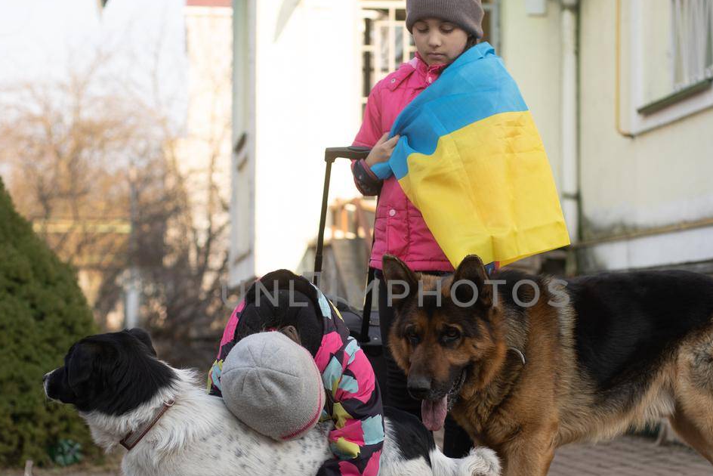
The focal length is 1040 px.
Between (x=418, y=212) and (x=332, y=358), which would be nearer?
(x=332, y=358)

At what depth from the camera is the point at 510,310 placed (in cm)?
458

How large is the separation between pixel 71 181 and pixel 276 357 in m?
16.1

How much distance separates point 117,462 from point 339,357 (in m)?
4.77

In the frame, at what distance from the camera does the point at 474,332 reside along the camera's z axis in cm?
428

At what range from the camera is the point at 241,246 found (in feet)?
47.3

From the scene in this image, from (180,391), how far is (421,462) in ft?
3.01

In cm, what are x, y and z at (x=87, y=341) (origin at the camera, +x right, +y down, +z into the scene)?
(-86, 33, 336)

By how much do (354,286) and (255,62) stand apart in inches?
118

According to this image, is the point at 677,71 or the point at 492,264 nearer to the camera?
the point at 492,264

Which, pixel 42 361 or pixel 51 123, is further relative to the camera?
pixel 51 123

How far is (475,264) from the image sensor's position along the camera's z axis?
4.06 meters

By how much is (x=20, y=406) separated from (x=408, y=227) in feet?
13.3

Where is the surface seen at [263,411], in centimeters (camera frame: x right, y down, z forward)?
(-31, 57, 343)

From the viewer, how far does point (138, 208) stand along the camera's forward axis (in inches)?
662

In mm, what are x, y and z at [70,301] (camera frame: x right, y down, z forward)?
(-2177, 484, 8008)

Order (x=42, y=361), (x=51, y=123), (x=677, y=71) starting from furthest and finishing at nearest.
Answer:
(x=51, y=123), (x=677, y=71), (x=42, y=361)

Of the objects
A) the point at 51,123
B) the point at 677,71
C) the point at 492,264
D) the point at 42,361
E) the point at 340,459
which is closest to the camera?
the point at 340,459

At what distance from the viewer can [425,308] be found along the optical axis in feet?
13.9

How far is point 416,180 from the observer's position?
4.22 meters

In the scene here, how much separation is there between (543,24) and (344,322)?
28.2 feet

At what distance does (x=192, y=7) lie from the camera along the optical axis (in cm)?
3166

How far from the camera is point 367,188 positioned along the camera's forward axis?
179 inches
